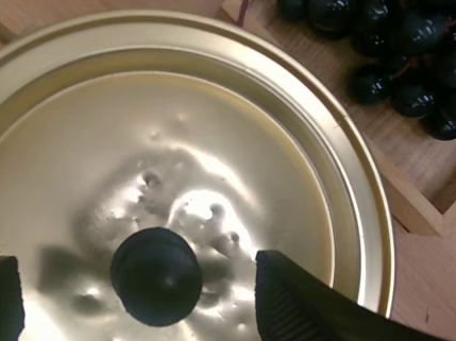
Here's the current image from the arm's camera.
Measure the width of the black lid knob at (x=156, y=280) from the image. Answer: About 2cm
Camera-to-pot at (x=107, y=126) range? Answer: About 14cm
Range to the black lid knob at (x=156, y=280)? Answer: About 11cm
